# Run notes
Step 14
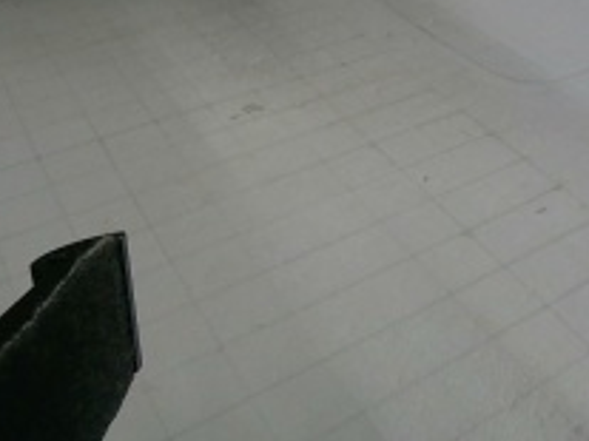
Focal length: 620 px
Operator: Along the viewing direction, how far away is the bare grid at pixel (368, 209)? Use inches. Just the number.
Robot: 8.8
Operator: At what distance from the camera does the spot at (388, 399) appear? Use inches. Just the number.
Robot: 6.6
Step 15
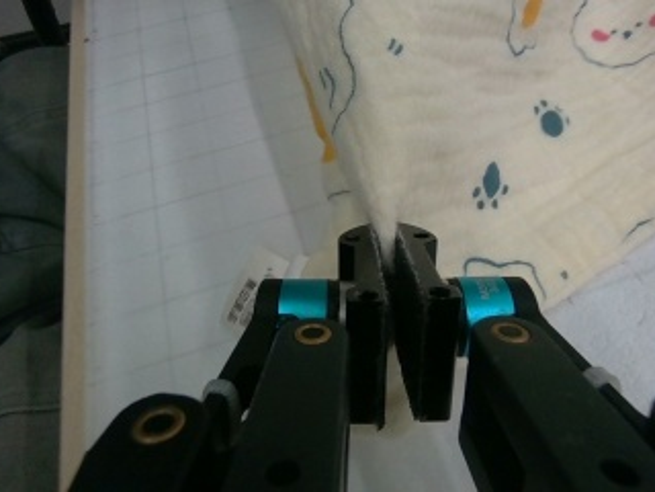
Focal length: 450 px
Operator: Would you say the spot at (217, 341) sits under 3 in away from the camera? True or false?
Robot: False
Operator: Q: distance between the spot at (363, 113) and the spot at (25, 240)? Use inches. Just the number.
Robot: 9.8
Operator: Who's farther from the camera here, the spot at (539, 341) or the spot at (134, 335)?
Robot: spot at (134, 335)
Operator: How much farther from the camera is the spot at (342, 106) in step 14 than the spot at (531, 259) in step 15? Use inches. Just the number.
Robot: 5.6
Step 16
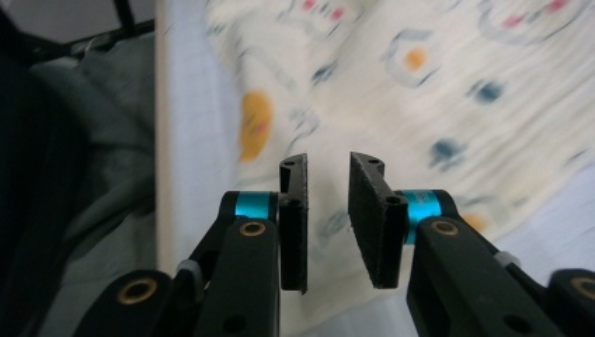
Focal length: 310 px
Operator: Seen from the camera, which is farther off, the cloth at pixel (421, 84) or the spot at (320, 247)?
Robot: cloth at pixel (421, 84)
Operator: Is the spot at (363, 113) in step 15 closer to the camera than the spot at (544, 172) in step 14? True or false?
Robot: True
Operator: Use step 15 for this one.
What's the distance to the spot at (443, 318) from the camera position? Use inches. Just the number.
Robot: 3.1
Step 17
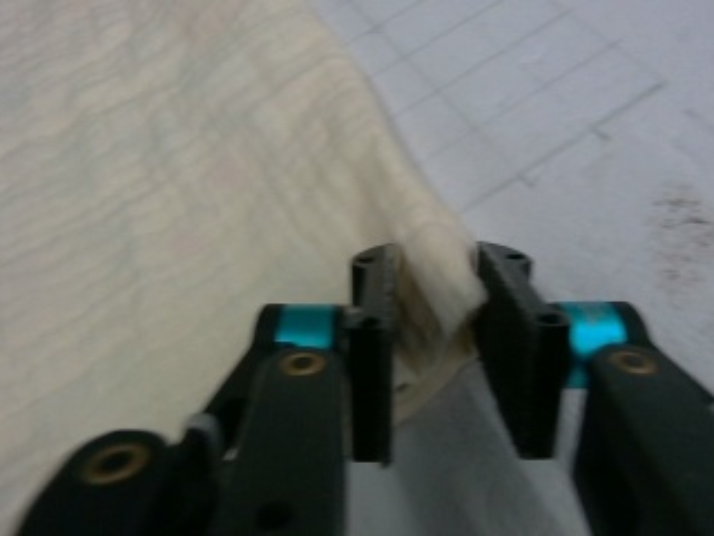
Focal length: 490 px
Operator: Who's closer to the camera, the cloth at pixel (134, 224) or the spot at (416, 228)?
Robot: spot at (416, 228)
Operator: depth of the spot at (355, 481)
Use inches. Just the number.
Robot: 4.1
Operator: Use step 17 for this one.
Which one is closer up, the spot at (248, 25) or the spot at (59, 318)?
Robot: spot at (59, 318)
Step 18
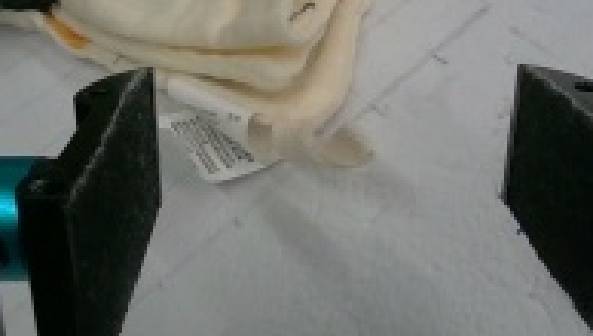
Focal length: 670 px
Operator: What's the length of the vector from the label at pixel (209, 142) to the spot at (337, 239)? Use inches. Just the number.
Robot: 1.8
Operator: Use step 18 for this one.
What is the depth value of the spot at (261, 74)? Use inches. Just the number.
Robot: 7.1
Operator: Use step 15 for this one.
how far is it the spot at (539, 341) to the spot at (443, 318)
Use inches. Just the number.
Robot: 0.7
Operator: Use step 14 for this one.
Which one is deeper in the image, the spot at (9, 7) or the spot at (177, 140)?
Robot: spot at (9, 7)
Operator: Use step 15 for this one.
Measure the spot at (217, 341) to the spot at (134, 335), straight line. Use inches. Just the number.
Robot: 1.1
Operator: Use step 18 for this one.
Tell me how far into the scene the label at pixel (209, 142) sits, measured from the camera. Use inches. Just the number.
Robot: 7.2
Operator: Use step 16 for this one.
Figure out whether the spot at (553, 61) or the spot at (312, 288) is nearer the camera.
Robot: spot at (312, 288)
